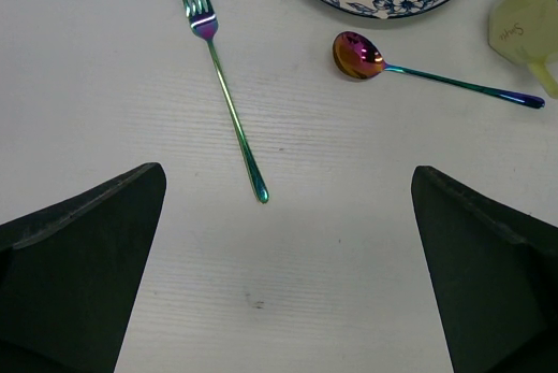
Which side of the jaws is the spoon at x=358, y=58 on in the picture, left or right? -> Right
Would the fingertips end up short of the spoon at x=358, y=58 if the gripper moved forward exactly 90 mm? Reply YES or NO. -> YES
